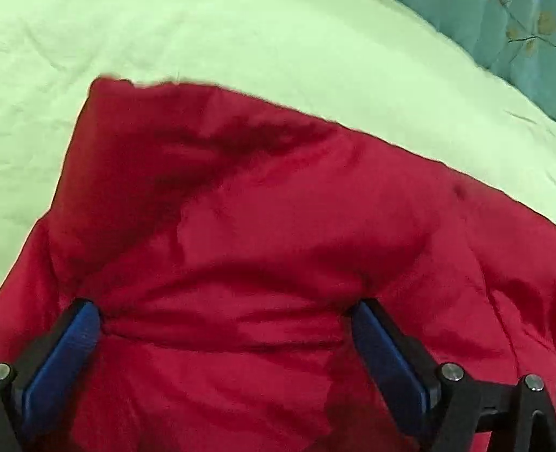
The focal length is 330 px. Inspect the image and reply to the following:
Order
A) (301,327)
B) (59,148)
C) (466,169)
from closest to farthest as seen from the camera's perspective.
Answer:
(301,327) < (59,148) < (466,169)

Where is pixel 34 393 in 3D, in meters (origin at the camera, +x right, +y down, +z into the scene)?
(-0.055, 0.041, 0.055)

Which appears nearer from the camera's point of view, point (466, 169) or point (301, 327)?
point (301, 327)

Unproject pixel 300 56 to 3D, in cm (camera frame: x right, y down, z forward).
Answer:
(2.0, -12.4, 22.3)

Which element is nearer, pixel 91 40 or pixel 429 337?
pixel 429 337

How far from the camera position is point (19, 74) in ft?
0.479

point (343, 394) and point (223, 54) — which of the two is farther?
point (223, 54)

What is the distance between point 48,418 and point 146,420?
0.037 metres

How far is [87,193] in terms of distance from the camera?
94 millimetres

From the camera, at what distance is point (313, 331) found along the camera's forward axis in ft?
0.372

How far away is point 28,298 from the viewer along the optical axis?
0.090 m

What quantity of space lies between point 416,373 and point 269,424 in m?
0.053

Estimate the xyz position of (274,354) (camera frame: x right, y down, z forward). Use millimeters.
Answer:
(0, 45, 111)

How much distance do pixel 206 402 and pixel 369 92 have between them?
0.234m

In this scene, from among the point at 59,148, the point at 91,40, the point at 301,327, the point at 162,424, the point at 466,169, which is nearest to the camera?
the point at 162,424

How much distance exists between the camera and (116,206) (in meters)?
0.096

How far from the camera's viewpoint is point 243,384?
104mm

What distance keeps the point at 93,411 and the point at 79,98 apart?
16.6 cm

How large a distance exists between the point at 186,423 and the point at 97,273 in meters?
0.059

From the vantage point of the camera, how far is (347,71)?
236 mm

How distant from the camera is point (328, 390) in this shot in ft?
0.349

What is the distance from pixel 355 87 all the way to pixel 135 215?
20.0 cm

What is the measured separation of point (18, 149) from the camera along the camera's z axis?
0.449 feet
